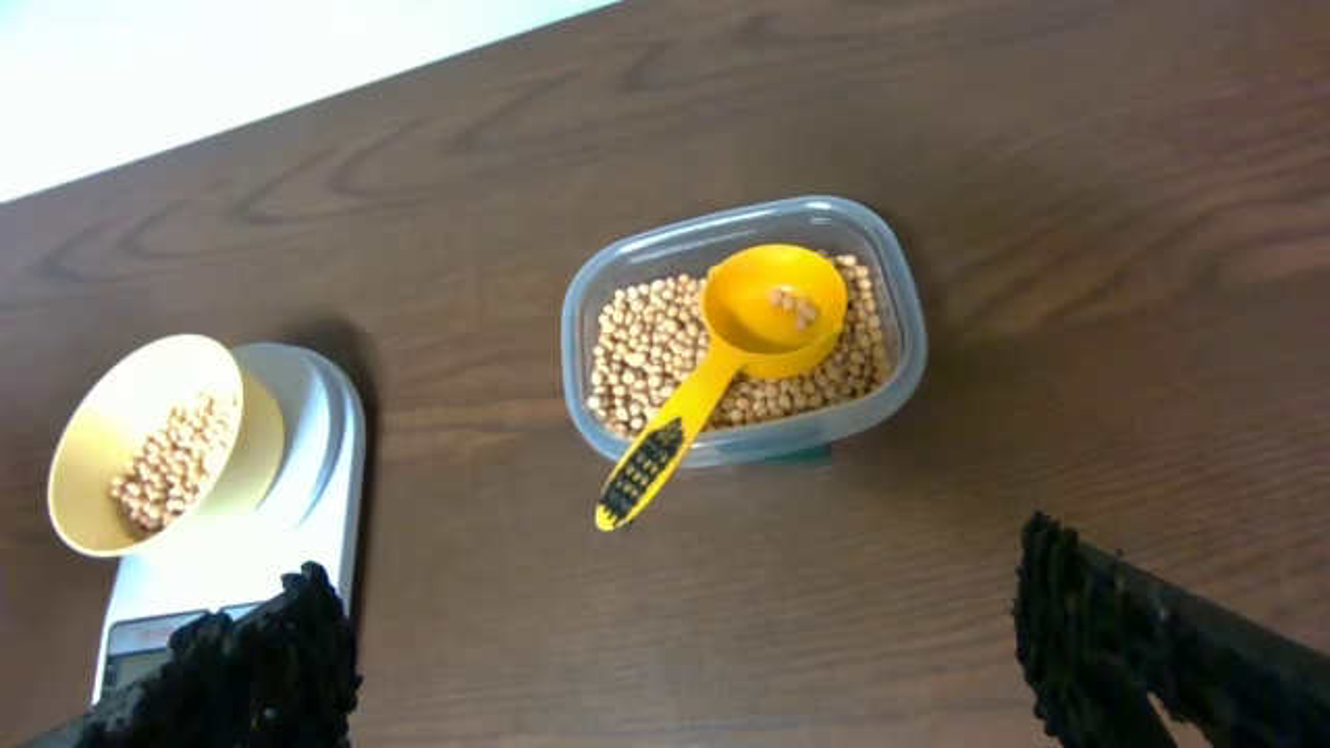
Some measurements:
**Question:** How much is the width of the bowl at pixel (181, 366) (inches)? Number only.
**Answer:** 4.8

**Question:** Find the distance between the scale and the camera. Measure in inches. Number only.
**Answer:** 14.6

**Question:** What is the Euclidean distance between the yellow scoop at pixel (774, 345) and the scale at pixel (219, 574) (inches)? Number only.
**Answer:** 12.9

